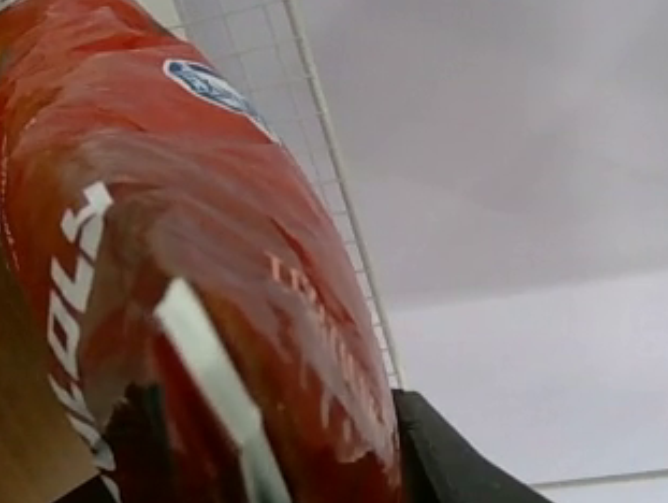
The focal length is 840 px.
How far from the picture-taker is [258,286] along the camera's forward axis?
0.246 ft

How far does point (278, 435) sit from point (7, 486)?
0.477 feet

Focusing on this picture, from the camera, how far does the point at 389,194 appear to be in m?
0.460

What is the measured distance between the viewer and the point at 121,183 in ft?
0.274

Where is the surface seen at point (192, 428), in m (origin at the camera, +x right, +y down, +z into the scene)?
(-0.012, 0.015, 0.071)

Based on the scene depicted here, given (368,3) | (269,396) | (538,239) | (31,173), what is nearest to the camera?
(269,396)

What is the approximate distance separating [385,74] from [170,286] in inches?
14.38

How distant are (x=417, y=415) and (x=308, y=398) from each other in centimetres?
5.7

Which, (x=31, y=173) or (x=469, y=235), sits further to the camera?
(x=469, y=235)

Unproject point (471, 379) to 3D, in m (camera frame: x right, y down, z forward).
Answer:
(0.087, 0.082, 0.531)

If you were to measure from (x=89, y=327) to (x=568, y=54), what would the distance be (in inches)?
14.69

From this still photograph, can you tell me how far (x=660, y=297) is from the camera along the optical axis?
48.3 cm

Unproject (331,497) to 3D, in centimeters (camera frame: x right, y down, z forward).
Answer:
(0.0, 2.3, 7.7)

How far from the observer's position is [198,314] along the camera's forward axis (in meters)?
0.070

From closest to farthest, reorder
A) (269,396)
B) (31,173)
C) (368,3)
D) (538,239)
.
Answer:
(269,396), (31,173), (368,3), (538,239)

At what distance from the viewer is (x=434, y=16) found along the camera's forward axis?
405 millimetres

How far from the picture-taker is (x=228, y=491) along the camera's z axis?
0.237 ft

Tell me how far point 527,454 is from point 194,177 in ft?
1.706

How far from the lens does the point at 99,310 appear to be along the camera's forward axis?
7.6cm

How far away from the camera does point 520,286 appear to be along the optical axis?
48.7cm

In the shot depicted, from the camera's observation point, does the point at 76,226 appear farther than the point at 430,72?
No
